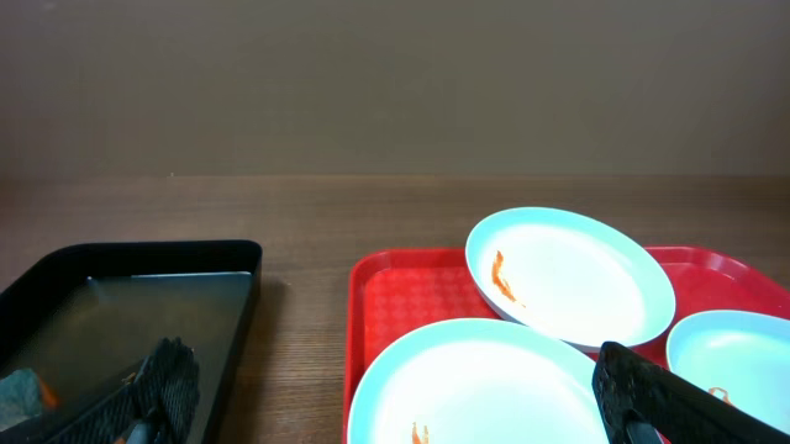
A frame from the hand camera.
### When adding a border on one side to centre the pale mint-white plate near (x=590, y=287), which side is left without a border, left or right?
left

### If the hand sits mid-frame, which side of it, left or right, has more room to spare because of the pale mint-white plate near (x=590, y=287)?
left

